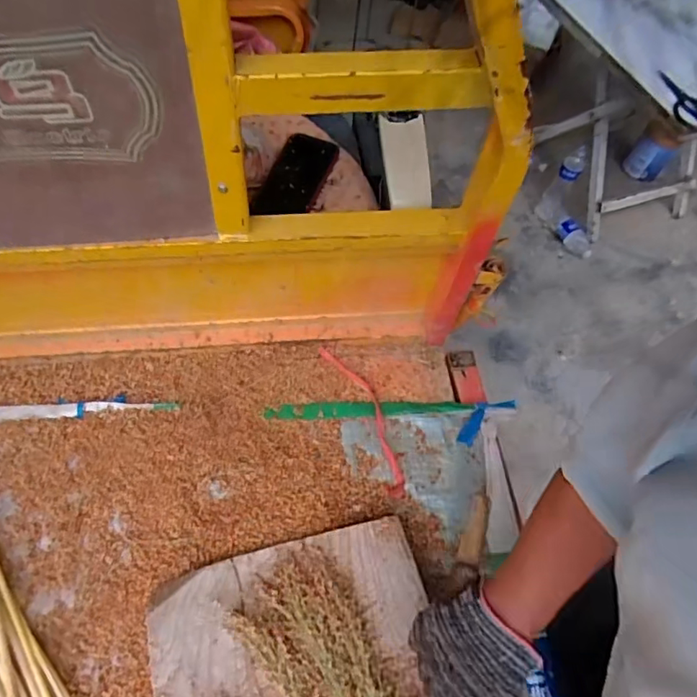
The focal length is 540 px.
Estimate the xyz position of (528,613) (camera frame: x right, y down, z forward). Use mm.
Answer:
(156, 230, 508)

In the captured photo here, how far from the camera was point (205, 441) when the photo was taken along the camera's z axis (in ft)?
2.33

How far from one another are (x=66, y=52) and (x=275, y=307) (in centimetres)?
43.1

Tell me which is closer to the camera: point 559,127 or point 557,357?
point 557,357

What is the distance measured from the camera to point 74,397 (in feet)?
2.41

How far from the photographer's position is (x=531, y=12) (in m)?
2.05

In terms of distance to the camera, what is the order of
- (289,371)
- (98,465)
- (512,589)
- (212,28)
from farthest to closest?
(289,371) → (98,465) → (512,589) → (212,28)

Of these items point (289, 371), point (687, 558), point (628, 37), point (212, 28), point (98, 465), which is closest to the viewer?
point (687, 558)

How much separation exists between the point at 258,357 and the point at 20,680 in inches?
17.81

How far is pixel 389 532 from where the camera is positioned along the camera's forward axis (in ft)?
2.15

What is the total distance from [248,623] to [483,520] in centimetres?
26.7

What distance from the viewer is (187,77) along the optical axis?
1.319ft

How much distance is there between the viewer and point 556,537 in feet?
1.64

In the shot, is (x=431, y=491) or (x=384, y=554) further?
(x=431, y=491)

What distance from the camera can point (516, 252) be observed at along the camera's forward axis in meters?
1.62

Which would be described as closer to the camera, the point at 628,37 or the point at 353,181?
the point at 353,181

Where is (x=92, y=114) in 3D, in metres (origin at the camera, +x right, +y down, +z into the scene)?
(-0.215, -0.196, 0.418)

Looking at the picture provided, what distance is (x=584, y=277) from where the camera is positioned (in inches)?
62.62

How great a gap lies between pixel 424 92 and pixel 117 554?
0.61 meters

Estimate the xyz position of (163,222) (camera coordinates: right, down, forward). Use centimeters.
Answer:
(-19.5, -13.3, 53.9)

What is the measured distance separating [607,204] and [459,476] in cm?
121.3

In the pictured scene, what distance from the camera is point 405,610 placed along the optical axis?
61.9 cm

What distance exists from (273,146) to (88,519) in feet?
1.87
